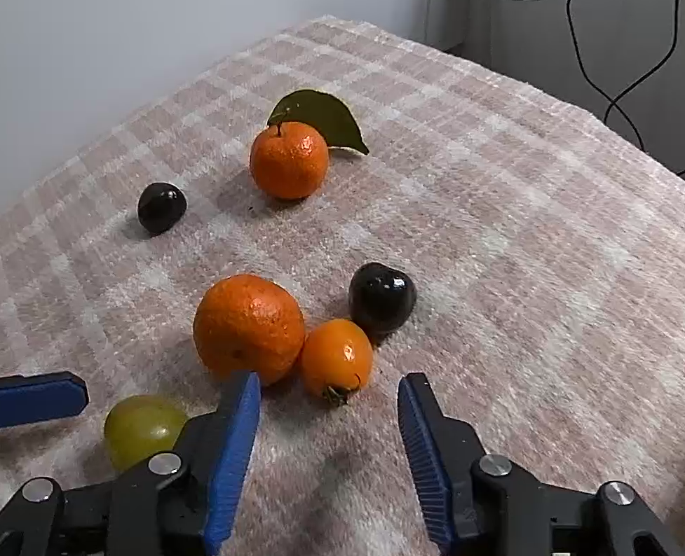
Input: camera to the point at (195, 232) distance pls
Output: About 196 mm.
Input: Is the point at (422, 353) or the point at (150, 233) the nearer one?
Output: That would be the point at (422, 353).
Input: How far away from the viewer does the point at (284, 48) sit?
Output: The depth is 300 mm.
